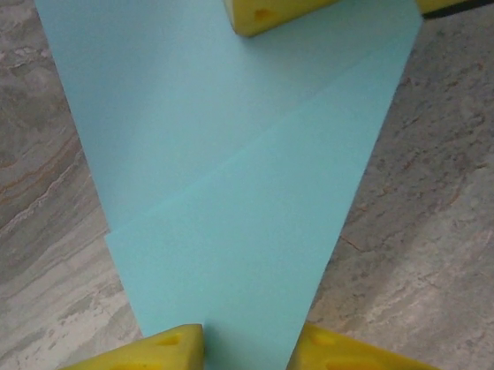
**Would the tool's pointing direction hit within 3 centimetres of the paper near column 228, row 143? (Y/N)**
N

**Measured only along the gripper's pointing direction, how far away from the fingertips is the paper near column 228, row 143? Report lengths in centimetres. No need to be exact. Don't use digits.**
Three centimetres

